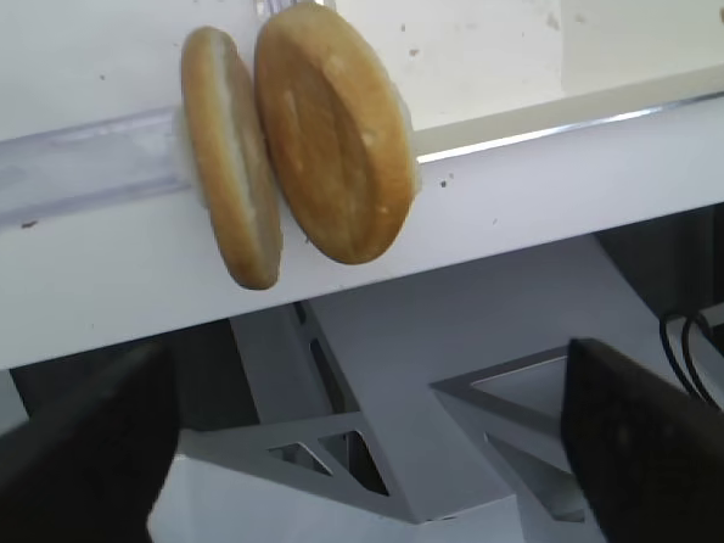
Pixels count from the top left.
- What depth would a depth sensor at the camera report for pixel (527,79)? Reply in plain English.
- The range from the camera to pixel (527,79) is 276mm.
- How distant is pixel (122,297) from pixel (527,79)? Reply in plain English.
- Measured point to point, pixel (527,79) and pixel (122,297) are 214mm apart.
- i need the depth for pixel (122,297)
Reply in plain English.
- Pixel (122,297) sits 277mm from the camera.
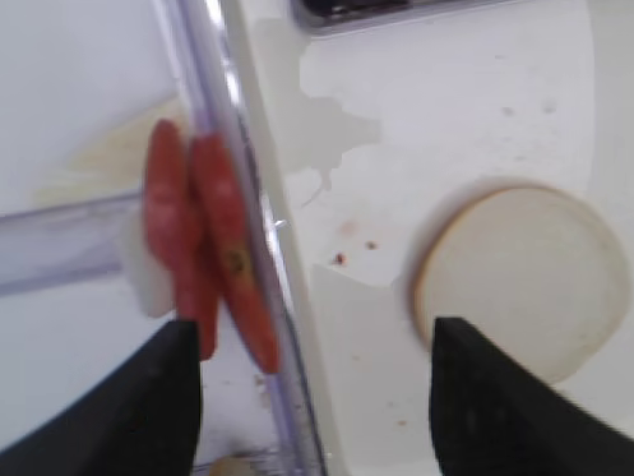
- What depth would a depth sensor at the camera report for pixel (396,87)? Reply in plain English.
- The range from the camera to pixel (396,87) is 253mm.
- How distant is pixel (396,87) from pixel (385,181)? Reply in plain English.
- Measured point to point, pixel (385,181) and pixel (396,87) are 39mm apart.
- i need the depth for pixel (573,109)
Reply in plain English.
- Pixel (573,109) sits 261mm from the camera.
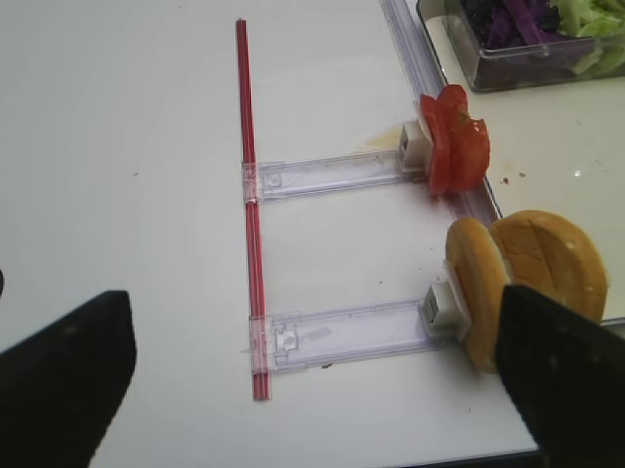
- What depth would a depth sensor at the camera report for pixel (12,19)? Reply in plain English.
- The range from the camera to pixel (12,19) is 556mm.
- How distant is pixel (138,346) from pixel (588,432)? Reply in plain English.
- Measured point to point, pixel (588,432) and pixel (138,346) are 87mm apart.
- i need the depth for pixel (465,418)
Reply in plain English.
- Pixel (465,418) sits 301mm from the camera.
